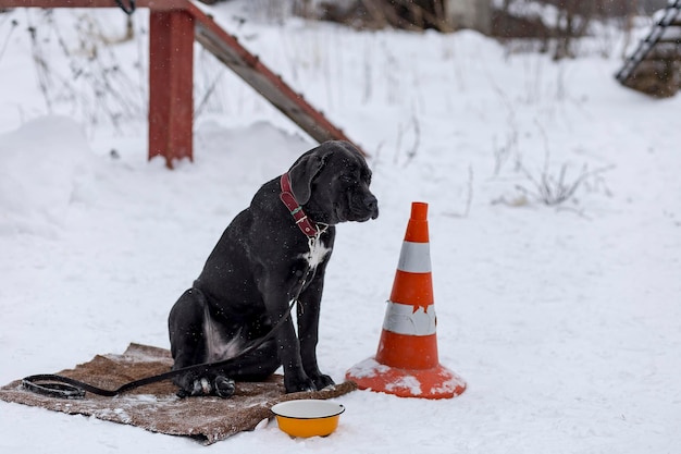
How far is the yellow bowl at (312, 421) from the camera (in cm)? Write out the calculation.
Endpoints: (271, 412), (345, 409)
True span ≈ 26.1 cm
Apparent span = √((345 − 271)² + (412 − 409)²) = 74 px
Focal length ≈ 1700 px
Distance from the camera = focal length × true span / apparent span = 1700 × 26.1 / 74 = 599.6 cm
